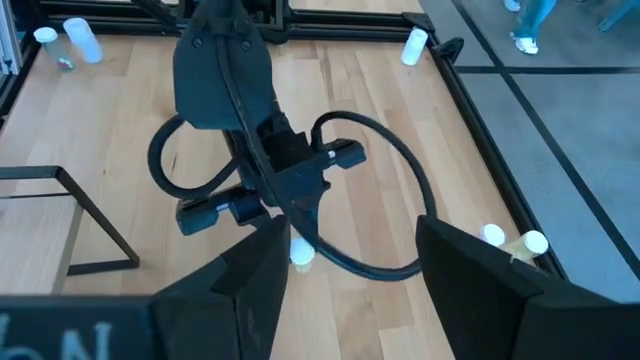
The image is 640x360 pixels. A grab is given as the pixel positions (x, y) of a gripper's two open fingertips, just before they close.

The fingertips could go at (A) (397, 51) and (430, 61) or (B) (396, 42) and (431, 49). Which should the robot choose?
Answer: B

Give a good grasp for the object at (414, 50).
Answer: [[403, 42], [424, 52]]

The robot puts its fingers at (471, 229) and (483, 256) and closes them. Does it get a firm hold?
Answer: Yes

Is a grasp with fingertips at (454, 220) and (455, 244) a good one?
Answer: No

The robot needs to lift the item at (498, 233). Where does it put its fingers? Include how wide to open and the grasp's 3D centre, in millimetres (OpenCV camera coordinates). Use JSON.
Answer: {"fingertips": [[469, 227], [494, 257]], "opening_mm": 47, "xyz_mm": [209, 84, 409]}

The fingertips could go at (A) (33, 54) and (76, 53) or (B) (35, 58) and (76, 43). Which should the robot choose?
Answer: A

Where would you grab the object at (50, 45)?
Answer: [[33, 54], [78, 48]]

